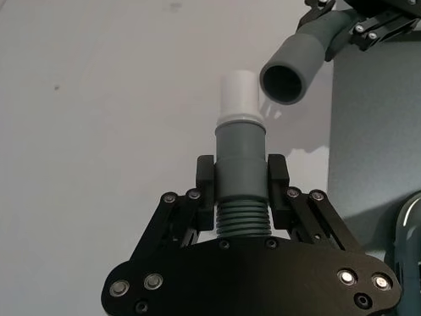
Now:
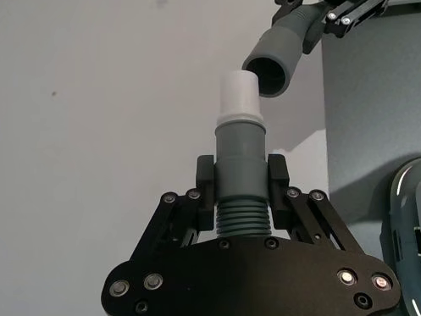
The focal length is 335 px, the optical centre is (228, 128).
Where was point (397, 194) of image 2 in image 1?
[404, 225]
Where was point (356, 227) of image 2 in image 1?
hidden
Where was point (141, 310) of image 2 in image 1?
on the gripper
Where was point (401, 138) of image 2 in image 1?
[412, 167]
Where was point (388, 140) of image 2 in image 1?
[399, 167]
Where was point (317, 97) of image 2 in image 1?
[324, 117]
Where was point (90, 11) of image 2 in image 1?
[103, 9]
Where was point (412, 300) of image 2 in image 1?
out of view
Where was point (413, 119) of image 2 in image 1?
out of view
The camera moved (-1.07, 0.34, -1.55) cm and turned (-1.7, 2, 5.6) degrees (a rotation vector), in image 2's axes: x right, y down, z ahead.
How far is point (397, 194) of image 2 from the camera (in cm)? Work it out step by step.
Same point in image 1: (404, 225)
Lens distortion: small
Without the rotation = (404, 225) rotated by (1.7, -2, -5.6) degrees = (396, 196)
Shift in y = 196 - 194 = 2 px, too small to triangulate
Estimated depth ~ 110.0 cm
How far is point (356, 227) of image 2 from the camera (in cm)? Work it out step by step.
Same point in image 1: hidden, so can't triangulate
Estimated depth ~ 116.0 cm
